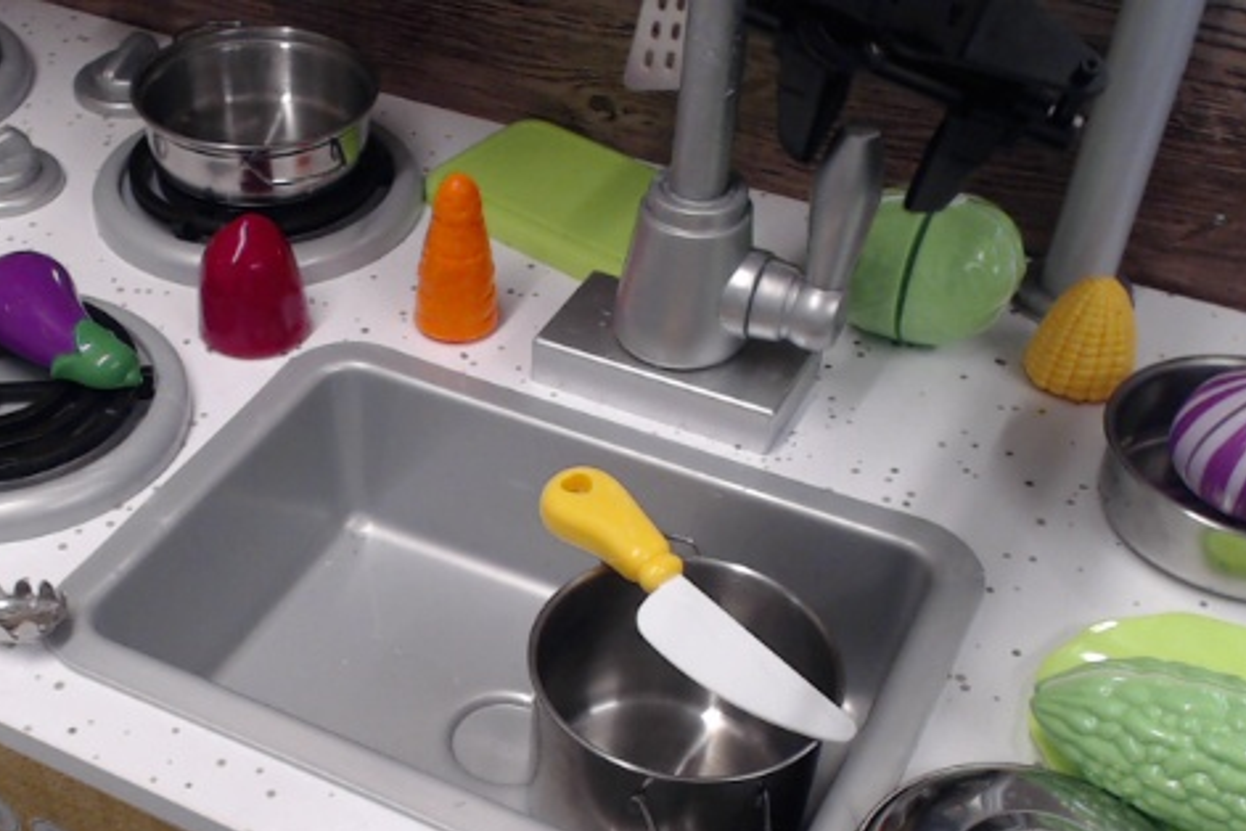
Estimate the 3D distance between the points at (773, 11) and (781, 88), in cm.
2.3
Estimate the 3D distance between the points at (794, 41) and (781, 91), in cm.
2.3
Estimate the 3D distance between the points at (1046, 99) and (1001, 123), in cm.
1.4
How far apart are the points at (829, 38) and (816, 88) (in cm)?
2.0
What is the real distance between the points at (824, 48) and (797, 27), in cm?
1.0
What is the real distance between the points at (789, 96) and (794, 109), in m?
0.006
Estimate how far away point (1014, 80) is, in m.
0.459
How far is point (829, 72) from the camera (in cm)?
50.4
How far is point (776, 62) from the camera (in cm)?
48.4
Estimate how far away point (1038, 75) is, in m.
0.446
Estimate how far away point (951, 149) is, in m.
0.479
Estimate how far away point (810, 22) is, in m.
0.473
